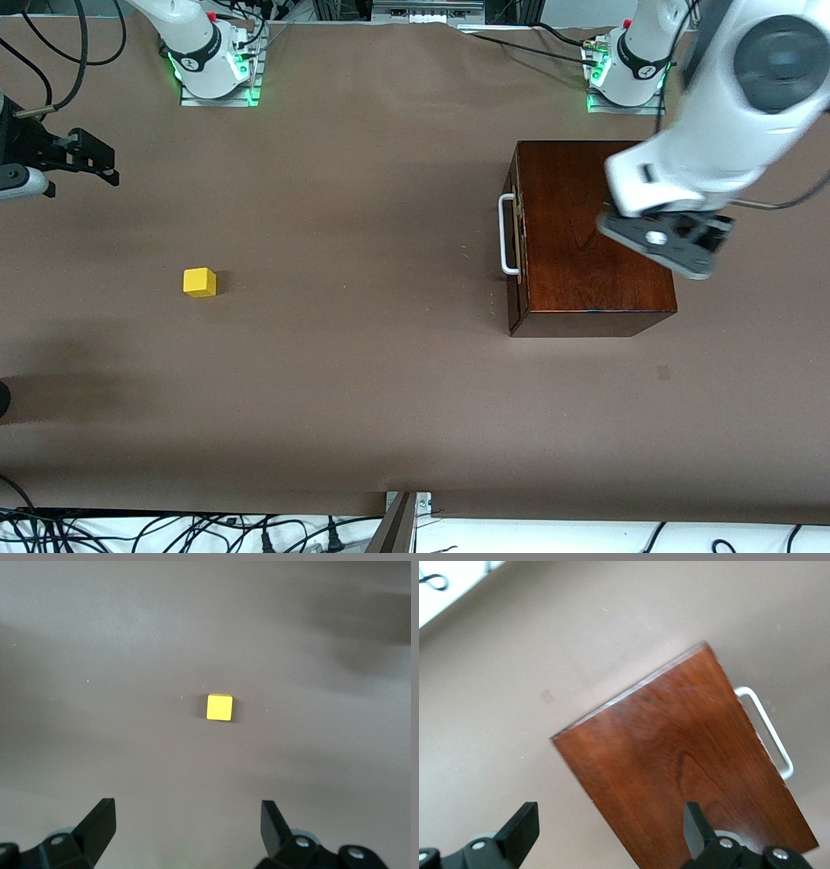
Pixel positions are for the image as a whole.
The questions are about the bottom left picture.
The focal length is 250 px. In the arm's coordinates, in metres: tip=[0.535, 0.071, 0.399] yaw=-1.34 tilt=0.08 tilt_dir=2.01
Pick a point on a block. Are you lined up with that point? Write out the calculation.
Block: at (218, 707)
Going straight down, the gripper lands at: (214, 720)
Offset right in the picture: about 0.009 m
Offset up in the picture: about 0.028 m
Picture right, in the arm's axes = (cos(yaw), sin(yaw)) = (cos(-1.34), sin(-1.34)) = (0.229, -0.973)
Picture up, in the arm's axes = (-sin(yaw), cos(yaw)) = (0.973, 0.229)
Move = offset right * picture right + offset up * picture up = 0.009 * (0.229, -0.973) + 0.028 * (0.973, 0.229) = (0.029, -0.002) m
New position = tip + move = (0.535, 0.071) + (0.029, -0.002) = (0.564, 0.069) m
Distance to move = sqrt(0.029^2 + (-0.002)^2) = 0.029 m
Lined up (within 0.02 m)? 0.029 >= 0.02, so no
